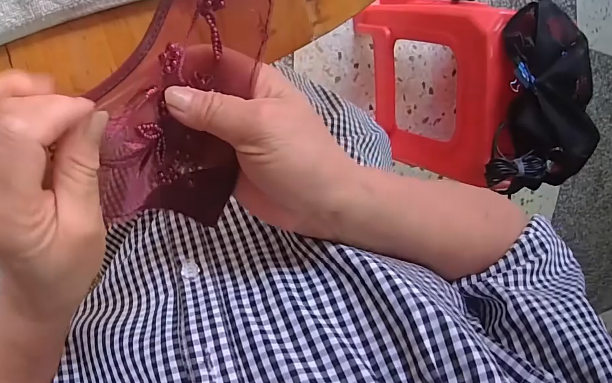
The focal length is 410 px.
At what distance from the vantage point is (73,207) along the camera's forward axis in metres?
0.15

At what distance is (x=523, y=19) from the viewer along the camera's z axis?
0.53 metres

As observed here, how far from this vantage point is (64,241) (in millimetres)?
143

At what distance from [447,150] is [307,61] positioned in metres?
0.42

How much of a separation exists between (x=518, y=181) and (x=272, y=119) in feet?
1.78

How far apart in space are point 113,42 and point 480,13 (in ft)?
1.81

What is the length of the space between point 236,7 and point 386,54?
664 millimetres

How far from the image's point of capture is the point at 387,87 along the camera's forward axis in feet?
2.83

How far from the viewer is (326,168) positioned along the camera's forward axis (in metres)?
0.20

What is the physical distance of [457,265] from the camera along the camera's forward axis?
0.878 feet

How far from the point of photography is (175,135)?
21.7 centimetres

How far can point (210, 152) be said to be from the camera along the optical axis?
228 millimetres

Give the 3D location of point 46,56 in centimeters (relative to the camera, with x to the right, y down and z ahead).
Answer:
(-16.2, -8.6, 20.9)

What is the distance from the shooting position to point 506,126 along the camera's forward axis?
0.55 meters

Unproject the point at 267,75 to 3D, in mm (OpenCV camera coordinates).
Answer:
(-19, -60, 206)

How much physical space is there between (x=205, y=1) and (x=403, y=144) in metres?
0.70

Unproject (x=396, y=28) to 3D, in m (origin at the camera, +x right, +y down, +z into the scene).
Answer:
(0.205, -0.322, 0.785)
